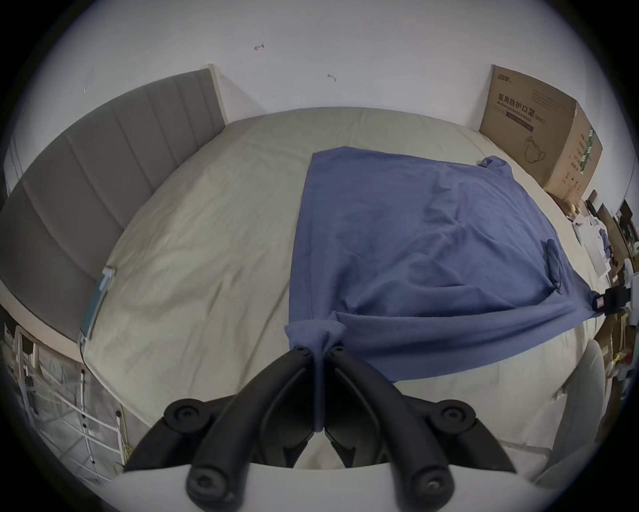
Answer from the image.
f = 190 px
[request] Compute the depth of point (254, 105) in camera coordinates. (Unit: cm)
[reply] Approximately 74.3 centimeters
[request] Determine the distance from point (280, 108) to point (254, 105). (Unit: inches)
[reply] Approximately 5.6 inches
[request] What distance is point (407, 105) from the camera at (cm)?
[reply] Approximately 71.0 centimeters
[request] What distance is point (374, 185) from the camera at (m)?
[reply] Approximately 0.295 meters
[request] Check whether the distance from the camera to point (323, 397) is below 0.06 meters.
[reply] No
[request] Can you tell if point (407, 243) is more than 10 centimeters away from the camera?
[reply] Yes
